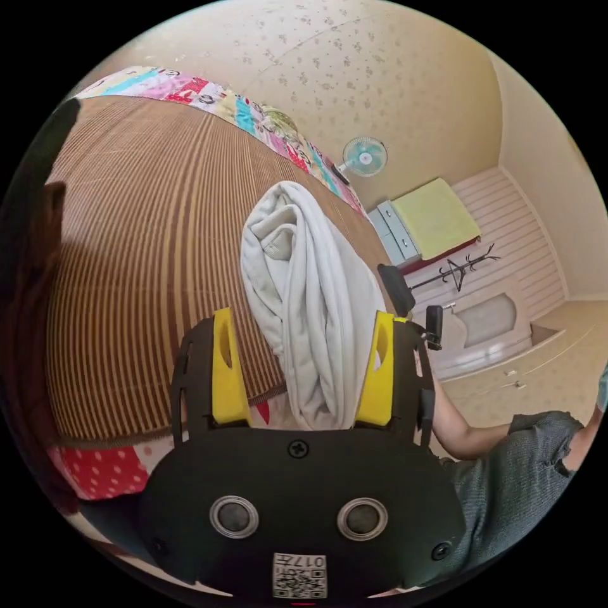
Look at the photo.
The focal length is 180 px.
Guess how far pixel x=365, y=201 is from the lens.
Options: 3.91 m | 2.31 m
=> 2.31 m
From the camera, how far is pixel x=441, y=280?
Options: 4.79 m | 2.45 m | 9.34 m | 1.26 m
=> 2.45 m
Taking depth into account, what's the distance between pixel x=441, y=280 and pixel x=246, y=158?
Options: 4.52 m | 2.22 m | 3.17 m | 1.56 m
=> 3.17 m
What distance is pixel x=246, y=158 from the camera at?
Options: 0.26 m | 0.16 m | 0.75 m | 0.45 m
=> 0.45 m
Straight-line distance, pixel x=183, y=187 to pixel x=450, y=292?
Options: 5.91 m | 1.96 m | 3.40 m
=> 3.40 m
